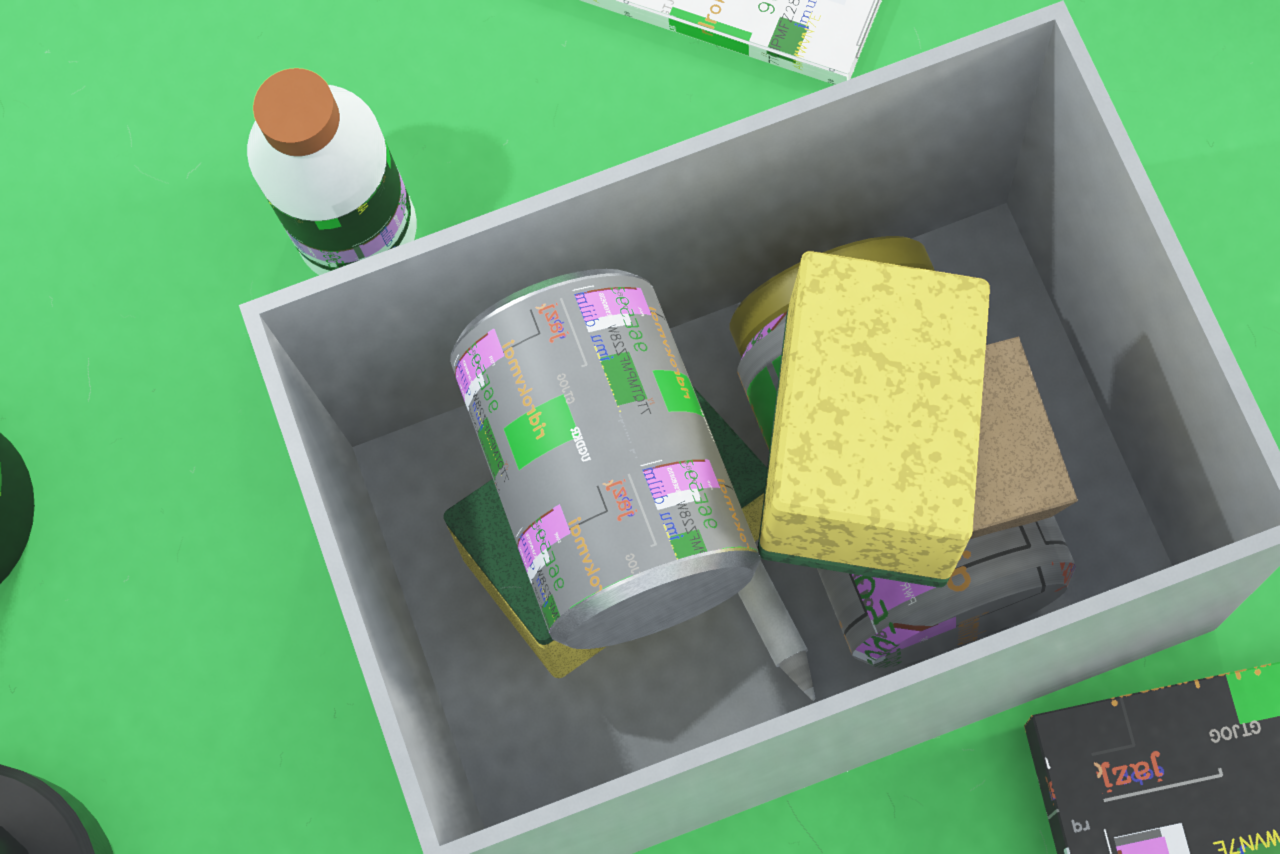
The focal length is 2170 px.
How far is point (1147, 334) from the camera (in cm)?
77.5
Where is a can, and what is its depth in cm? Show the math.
Pixel: (602, 458)
Endpoints: (538, 283), (667, 627)
Span in pixels = √((667 - 538)² + (627 - 283)²) = 367 px
True span ≈ 12.5 cm
Depth = focal length · true span / span in pixels = 2170 · 12.5 / 367 = 73.9 cm
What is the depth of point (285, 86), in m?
0.807
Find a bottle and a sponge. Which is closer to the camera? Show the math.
Bottle: at (327, 171), depth ≈ 82.3 cm
Sponge: at (876, 421), depth ≈ 70.6 cm
Compare the depths: 70.6 < 82.3
Closer: sponge
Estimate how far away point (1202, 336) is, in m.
0.714
